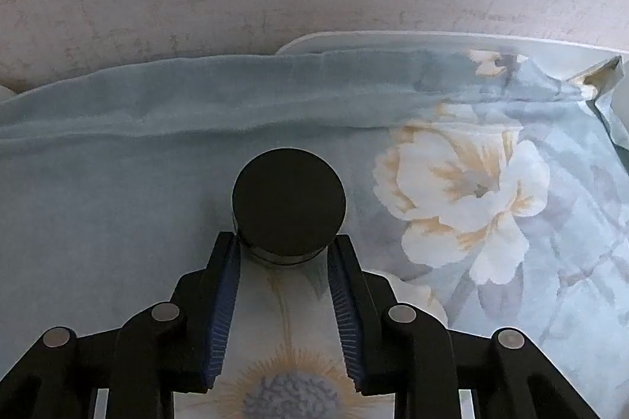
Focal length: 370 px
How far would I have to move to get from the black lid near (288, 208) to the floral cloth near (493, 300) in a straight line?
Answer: 94 millimeters
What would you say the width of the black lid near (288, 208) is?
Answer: 33 millimeters
